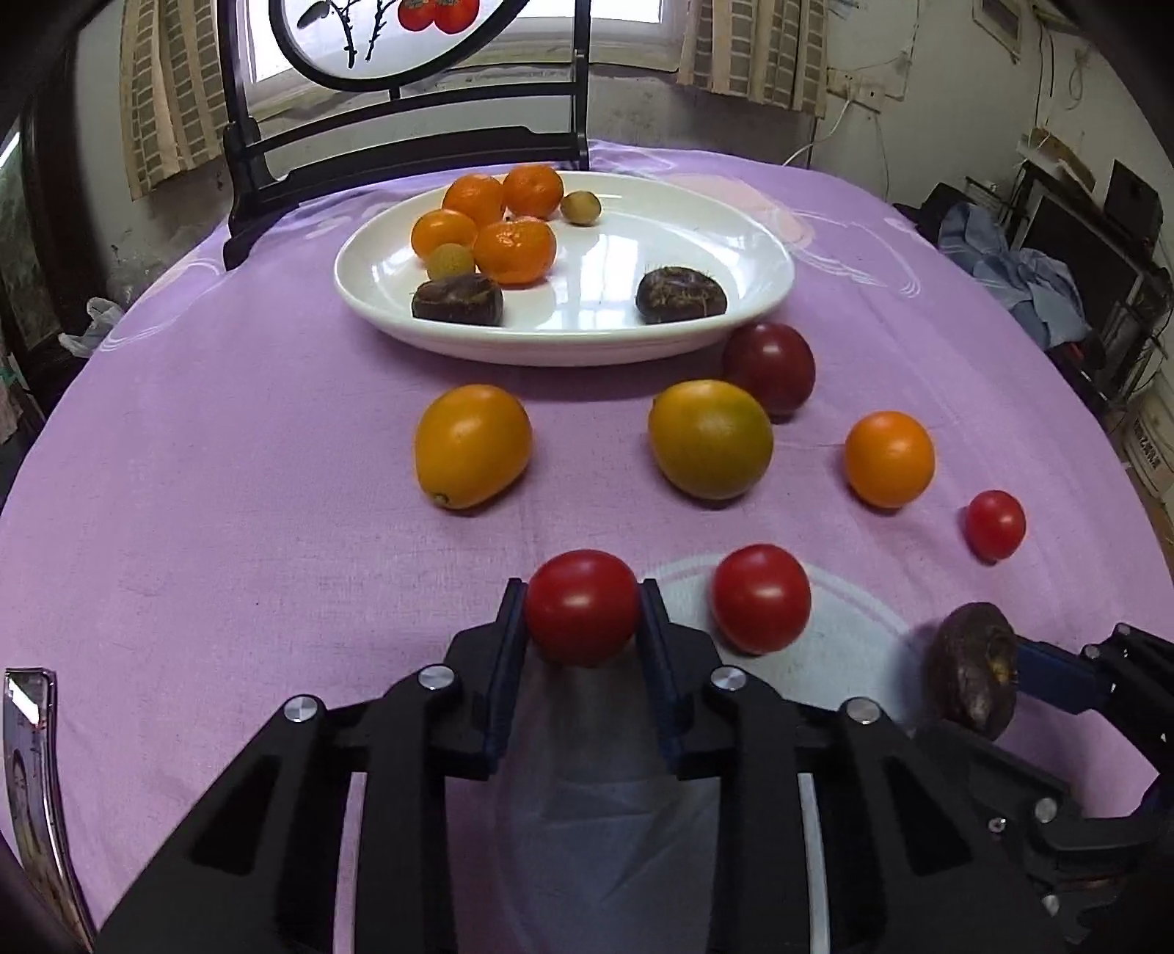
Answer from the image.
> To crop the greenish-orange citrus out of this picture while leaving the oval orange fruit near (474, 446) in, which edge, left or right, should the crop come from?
right
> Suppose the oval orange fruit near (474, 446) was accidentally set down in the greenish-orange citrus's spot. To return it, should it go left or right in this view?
left
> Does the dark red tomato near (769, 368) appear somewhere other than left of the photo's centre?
yes
